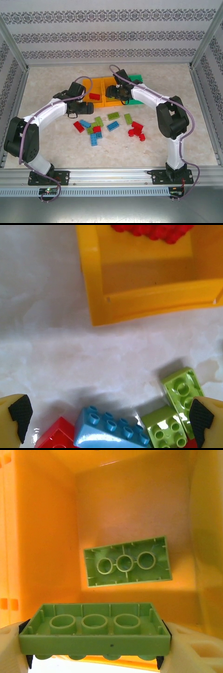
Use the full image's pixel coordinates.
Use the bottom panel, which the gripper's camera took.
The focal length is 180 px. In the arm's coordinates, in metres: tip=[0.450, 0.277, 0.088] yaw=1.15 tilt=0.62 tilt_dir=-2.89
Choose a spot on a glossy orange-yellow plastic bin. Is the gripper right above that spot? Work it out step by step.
Glossy orange-yellow plastic bin: pixel (130, 501)
Where the gripper would land: (94, 632)
Error right in the image: about 0.003 m
Error up in the image: about 0.090 m
Image right, in the arm's axes = (cos(yaw), sin(yaw)) = (cos(1.15), sin(1.15)) = (0.408, 0.913)
Image up, in the arm's axes = (-sin(yaw), cos(yaw)) = (-0.913, 0.408)
Move = error right * image right + error up * image up = 0.003 * (0.408, 0.913) + 0.090 * (-0.913, 0.408) = (-0.081, 0.039) m
Goal = tip + move = (0.450, 0.277) + (-0.081, 0.039) = (0.369, 0.316) m
Distance to move = sqrt((-0.081)^2 + 0.039^2) = 0.090 m
Lined up (within 0.02 m)? 0.090 >= 0.02, so no
